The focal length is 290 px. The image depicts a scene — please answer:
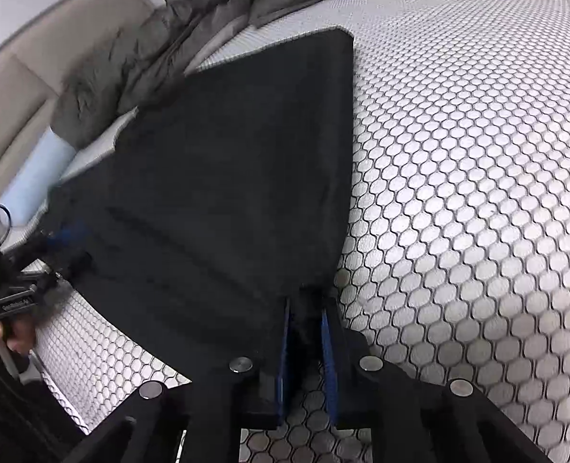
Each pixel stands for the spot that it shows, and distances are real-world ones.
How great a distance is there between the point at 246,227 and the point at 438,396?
0.428 feet

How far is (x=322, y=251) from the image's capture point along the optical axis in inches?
5.46

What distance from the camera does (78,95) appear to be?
70.0 centimetres

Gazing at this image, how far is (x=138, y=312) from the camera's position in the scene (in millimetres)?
172

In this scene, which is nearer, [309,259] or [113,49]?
[309,259]

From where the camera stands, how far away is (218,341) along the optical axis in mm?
136

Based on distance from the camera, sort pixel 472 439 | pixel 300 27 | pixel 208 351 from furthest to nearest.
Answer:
pixel 300 27 > pixel 208 351 > pixel 472 439

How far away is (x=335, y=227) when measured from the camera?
0.143m

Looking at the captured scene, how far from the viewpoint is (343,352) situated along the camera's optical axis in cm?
8.2

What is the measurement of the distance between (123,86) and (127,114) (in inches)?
3.08

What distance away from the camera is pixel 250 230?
0.164 meters

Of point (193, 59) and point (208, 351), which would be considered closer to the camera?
point (208, 351)

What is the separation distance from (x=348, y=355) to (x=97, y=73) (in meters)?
0.931

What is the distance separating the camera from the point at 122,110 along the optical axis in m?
0.627

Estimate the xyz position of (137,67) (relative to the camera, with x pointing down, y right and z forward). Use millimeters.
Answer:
(-383, -351, 548)

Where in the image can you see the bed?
(506, 194)

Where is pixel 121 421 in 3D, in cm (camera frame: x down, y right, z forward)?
(4.6, -4.1, 5.3)

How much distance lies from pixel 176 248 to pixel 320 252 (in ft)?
0.334
